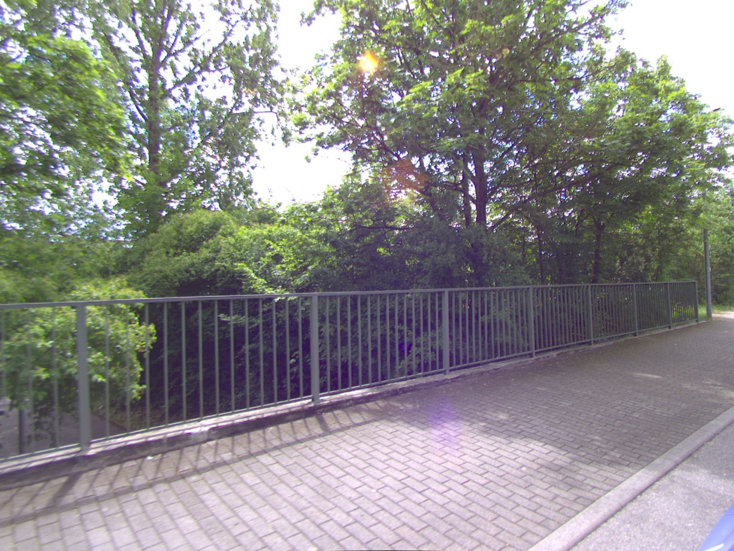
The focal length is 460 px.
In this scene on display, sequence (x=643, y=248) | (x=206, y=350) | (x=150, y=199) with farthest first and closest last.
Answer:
(x=150, y=199)
(x=206, y=350)
(x=643, y=248)

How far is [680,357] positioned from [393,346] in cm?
558

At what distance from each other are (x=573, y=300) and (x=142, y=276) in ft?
33.5

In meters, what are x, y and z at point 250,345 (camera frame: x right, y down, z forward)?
(-2.71, 1.57, 10.76)

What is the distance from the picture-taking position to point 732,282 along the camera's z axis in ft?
67.1

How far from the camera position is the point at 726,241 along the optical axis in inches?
714

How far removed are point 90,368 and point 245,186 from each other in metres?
8.99

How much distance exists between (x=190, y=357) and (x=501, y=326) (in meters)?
9.25

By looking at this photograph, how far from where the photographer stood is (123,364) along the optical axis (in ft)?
49.9

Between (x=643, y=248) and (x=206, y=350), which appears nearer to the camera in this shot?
(x=643, y=248)

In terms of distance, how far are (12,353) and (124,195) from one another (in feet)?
42.0

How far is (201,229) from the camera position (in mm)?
14101

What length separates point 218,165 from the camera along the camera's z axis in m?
19.3

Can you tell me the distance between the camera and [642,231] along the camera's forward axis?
502 inches

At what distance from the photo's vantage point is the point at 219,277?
11.6 metres

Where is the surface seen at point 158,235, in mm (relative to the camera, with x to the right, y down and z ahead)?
(-5889, -1096, 13221)

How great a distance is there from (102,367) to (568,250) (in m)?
16.8

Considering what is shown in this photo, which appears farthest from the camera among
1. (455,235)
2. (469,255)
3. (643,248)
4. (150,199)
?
(150,199)

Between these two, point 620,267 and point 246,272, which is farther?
point 620,267

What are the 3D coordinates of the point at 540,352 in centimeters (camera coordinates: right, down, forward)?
(416, 178, 1074)

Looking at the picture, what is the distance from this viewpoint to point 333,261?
1023 centimetres

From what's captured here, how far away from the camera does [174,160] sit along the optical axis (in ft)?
52.1

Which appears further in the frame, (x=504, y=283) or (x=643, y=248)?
(x=643, y=248)
